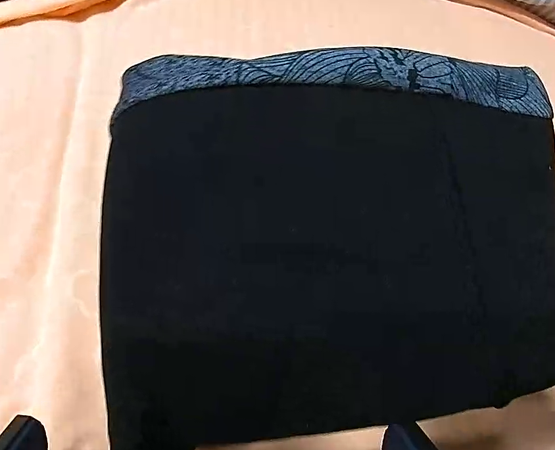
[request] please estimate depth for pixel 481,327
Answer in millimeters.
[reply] The depth is 171 millimetres.
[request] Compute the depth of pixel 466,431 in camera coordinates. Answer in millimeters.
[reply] About 226 millimetres.
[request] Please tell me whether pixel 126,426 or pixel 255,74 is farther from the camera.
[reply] The more distant is pixel 255,74.
